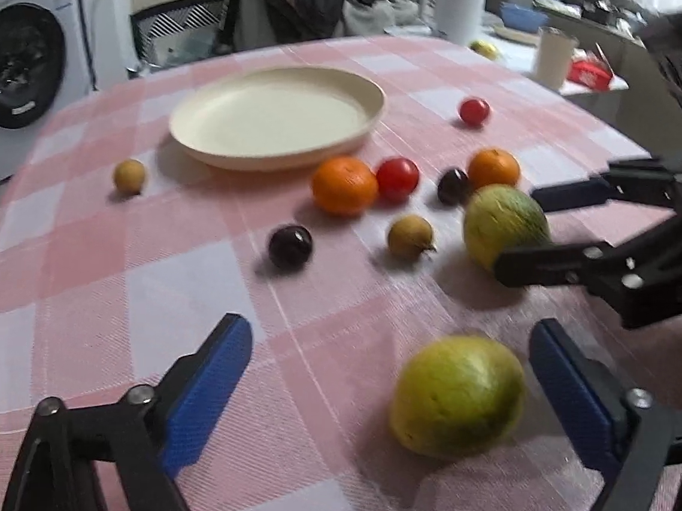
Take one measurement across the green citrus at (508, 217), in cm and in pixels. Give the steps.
Actual span ≈ 4.4 cm
Endpoints: (464, 243), (535, 203)
Span in pixels = √((535 - 464)² + (243 - 203)²) = 81 px
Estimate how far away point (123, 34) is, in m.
1.046
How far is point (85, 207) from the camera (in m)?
0.220
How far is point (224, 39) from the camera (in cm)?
140.0
